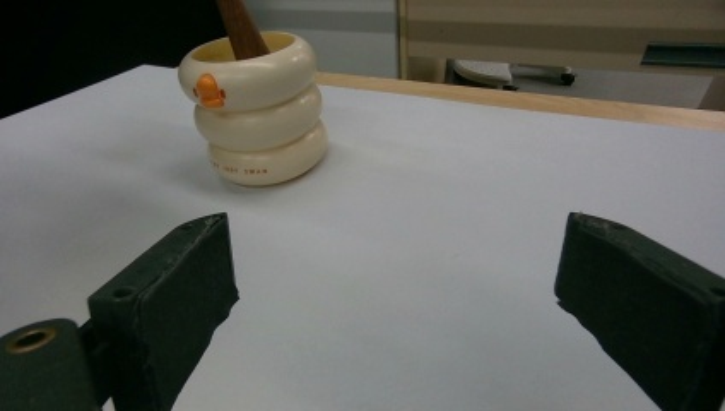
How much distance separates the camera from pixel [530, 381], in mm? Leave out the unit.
165
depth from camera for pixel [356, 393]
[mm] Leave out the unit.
168
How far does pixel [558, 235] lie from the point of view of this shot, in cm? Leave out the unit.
23.4
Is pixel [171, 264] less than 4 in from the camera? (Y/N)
Y.
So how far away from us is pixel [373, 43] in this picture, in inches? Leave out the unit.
58.1
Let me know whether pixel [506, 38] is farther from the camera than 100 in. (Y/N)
N.
